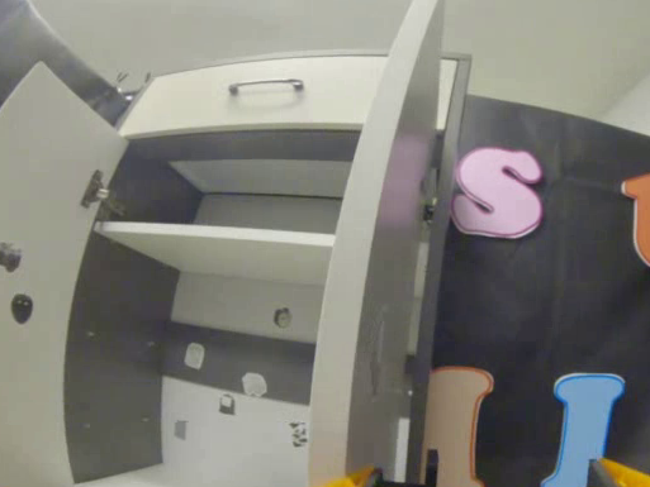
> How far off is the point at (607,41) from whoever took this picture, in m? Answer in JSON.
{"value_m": 1.434}
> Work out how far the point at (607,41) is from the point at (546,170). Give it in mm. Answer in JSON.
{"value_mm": 1432}
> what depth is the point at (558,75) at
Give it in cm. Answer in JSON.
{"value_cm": 180.8}
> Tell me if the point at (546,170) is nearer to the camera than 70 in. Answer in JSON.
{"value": true}
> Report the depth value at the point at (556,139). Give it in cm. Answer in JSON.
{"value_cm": 81.3}
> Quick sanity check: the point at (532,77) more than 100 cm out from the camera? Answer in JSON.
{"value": true}
